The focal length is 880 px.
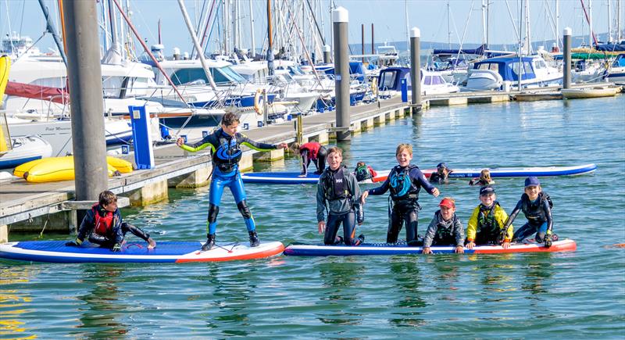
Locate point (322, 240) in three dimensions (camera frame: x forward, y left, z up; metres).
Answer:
(13.12, -0.15, -1.05)

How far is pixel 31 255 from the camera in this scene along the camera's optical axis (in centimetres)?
1165

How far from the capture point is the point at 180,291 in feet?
33.1

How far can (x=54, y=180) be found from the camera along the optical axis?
1505 cm

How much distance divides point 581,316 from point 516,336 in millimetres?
937

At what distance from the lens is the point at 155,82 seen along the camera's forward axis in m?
32.7

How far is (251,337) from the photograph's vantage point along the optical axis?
8.40m

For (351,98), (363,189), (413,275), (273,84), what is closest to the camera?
(413,275)

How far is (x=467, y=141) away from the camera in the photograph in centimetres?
2783

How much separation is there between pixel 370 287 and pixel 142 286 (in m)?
2.69

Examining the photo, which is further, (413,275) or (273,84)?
(273,84)

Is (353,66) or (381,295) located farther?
(353,66)

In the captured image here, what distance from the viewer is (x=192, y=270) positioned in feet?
36.3

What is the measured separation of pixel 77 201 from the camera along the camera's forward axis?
42.7ft

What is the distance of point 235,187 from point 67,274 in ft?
7.74

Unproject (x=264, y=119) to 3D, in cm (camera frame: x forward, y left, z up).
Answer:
(2892, 158, 167)

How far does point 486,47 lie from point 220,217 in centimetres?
5699

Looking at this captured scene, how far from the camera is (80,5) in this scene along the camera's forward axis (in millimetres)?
12422

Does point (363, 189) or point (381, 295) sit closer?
point (381, 295)

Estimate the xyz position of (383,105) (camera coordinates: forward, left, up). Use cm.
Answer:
(3841, -313, 280)

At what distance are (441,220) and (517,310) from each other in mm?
2461

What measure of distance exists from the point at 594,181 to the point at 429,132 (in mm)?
13640

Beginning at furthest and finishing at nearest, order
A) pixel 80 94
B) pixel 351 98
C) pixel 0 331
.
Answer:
pixel 351 98
pixel 80 94
pixel 0 331
